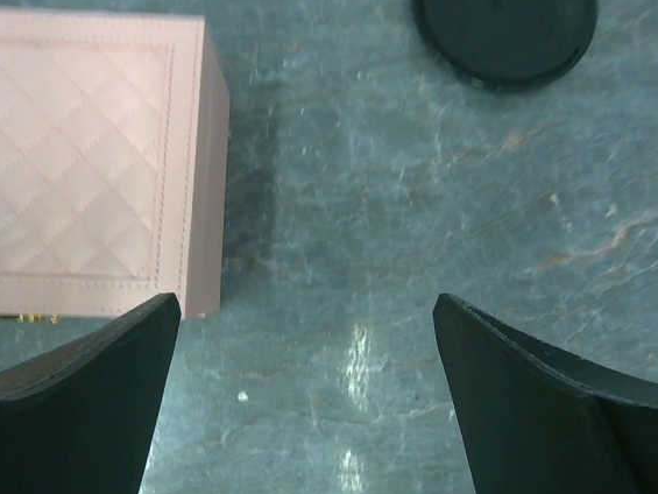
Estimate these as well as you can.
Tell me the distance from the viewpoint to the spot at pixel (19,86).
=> Its depth is about 246mm.
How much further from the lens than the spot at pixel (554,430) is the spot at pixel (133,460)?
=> The spot at pixel (133,460) is 32mm farther back.
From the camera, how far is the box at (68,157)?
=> Estimated at 244mm.
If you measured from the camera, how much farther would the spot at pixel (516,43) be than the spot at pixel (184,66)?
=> Looks like 118mm.
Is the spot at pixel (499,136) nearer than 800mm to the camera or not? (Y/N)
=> Y
